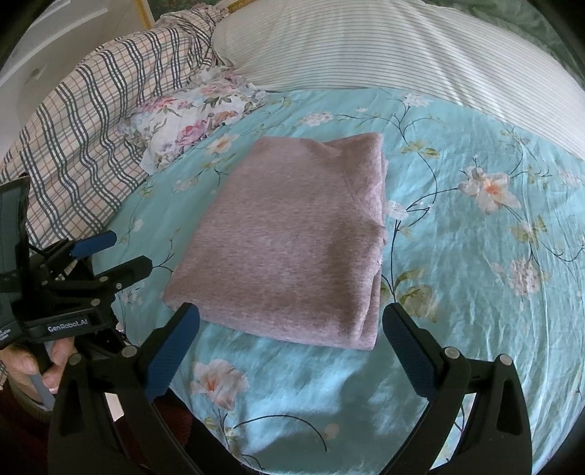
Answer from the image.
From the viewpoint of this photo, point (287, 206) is 24.2 cm away.
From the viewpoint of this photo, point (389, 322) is 10.0 cm away.
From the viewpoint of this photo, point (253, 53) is 52.6 cm away.
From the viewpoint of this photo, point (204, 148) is 53.7 cm away.
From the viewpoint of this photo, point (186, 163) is 51.3 cm away.
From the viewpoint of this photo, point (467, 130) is 30.8 cm away.
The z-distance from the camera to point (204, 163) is 48.0 cm.
